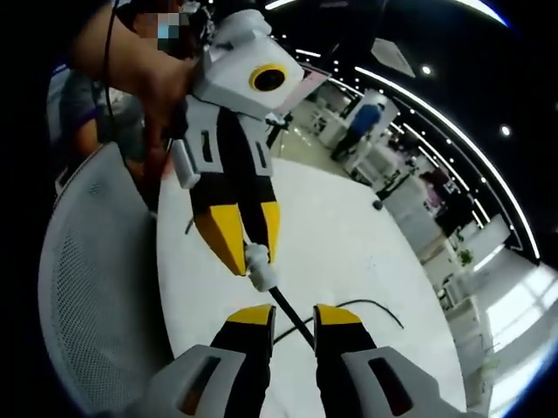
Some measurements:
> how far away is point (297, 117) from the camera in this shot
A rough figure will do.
around 15 feet
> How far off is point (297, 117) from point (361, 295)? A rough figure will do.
around 16 feet
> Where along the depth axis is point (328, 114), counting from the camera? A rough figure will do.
around 13 feet
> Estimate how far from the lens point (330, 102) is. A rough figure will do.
around 16 feet
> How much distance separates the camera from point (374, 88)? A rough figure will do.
around 15 feet
